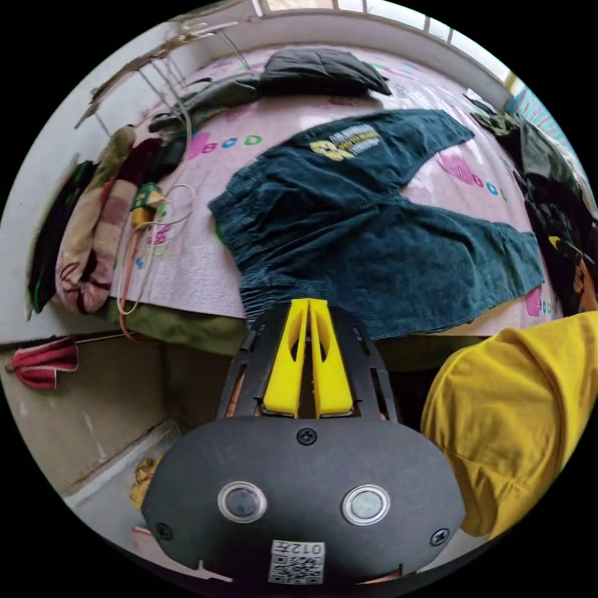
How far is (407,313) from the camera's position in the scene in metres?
0.216

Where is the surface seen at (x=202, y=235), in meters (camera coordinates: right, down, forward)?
(-0.174, -0.120, 0.262)

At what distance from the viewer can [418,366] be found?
9.59 inches

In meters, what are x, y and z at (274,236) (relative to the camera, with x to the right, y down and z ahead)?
(-0.039, -0.096, 0.232)

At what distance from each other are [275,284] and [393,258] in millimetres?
168

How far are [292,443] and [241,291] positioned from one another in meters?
0.216

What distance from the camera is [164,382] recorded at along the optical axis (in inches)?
43.84

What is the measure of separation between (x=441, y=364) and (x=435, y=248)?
0.644 feet

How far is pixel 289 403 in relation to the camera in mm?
63

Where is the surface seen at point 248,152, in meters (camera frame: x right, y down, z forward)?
(-0.112, -0.315, 0.270)

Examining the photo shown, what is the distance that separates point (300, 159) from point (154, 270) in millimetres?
350

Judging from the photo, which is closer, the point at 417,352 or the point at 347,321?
the point at 347,321

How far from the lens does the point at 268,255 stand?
0.768 ft

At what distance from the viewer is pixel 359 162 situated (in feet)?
0.751

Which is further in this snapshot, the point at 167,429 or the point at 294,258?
the point at 167,429

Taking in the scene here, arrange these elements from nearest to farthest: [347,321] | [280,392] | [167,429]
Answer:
1. [280,392]
2. [347,321]
3. [167,429]

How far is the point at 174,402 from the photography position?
110.4 centimetres

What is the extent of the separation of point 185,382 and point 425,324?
4.909 feet

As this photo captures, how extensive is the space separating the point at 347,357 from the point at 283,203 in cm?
22.9

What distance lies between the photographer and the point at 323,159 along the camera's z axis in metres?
0.239

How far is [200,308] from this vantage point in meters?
0.251

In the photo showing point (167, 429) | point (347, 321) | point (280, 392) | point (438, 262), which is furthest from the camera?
point (167, 429)

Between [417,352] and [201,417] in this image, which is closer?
[417,352]
